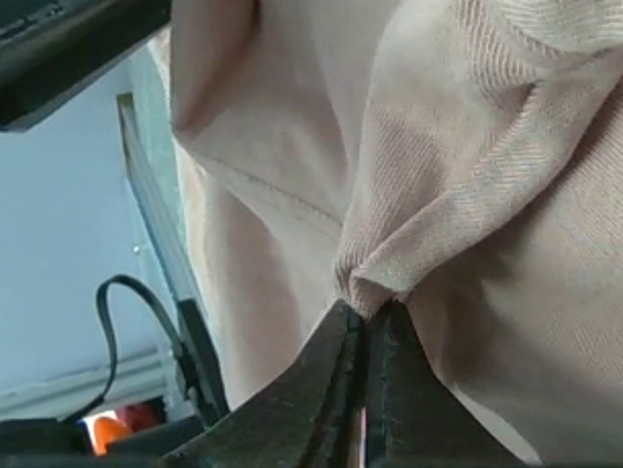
Q1. What's the camera's distance to the spot at (470, 238)? [cm] Reply in plain English.
A1. Depth: 11.6 cm.

Q2. The spot at (415, 115) or the spot at (329, 66), which one's closer? Reply in plain English.
A2. the spot at (415, 115)

Q3. Is the spot at (466, 78) or is the spot at (131, 135) the farther one from the camera? Reply in plain English.
A3. The spot at (131, 135).

Q4. From this vantage point, how far off is the spot at (570, 166)? [cm] Reply in plain English.
A4. It's about 10.5 cm away.

Q5. Estimate depth: the spot at (395, 156). [cm] Reply in plain English.
A5. Roughly 11.9 cm from the viewpoint.

Q6. What distance separates the spot at (470, 238) from the spot at (395, 156)? [cm] Reply in plain English.
A6. Roughly 1.7 cm in a straight line.

